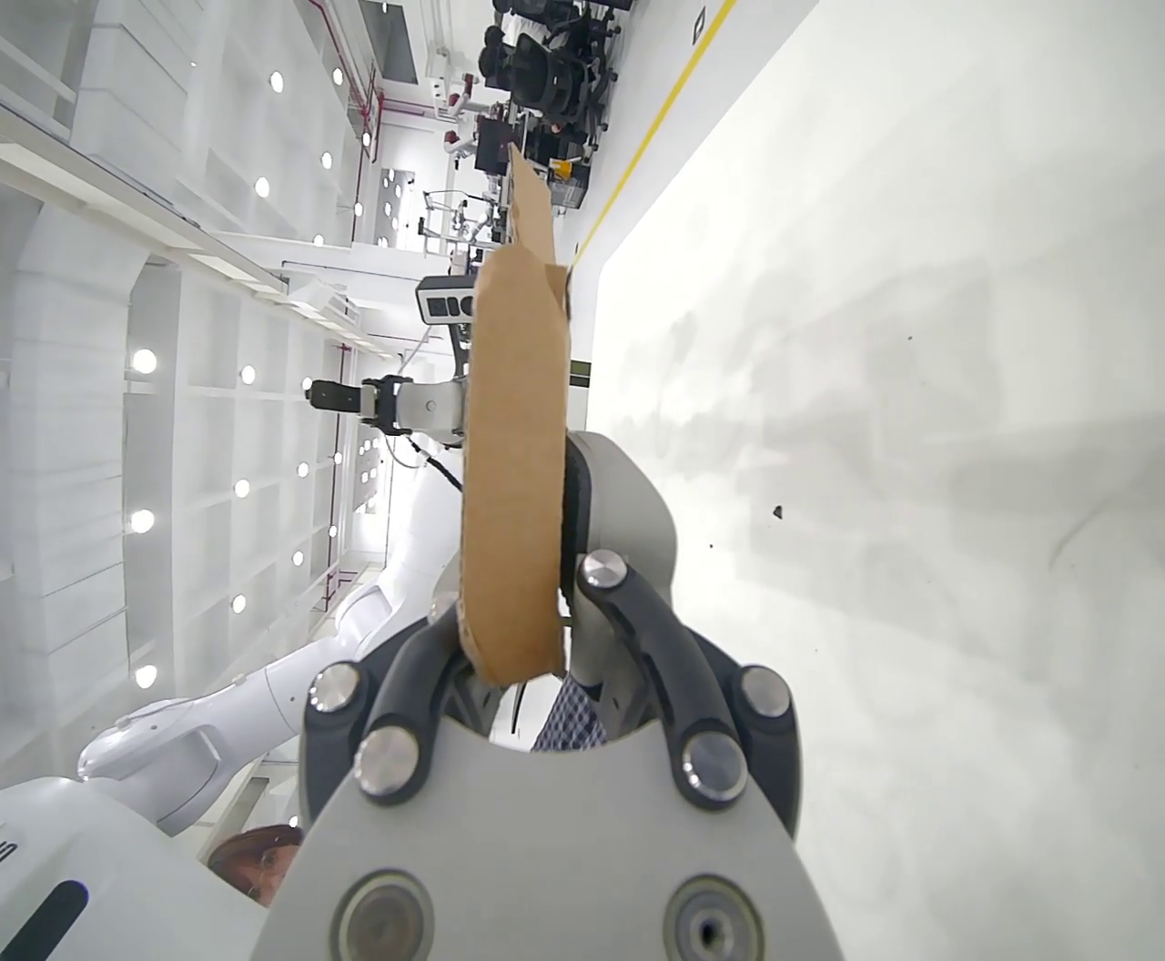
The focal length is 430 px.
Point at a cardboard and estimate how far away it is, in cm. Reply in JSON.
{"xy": [513, 436], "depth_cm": 8.8}
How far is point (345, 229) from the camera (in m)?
5.991
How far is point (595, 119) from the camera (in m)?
2.976
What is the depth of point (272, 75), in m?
4.292
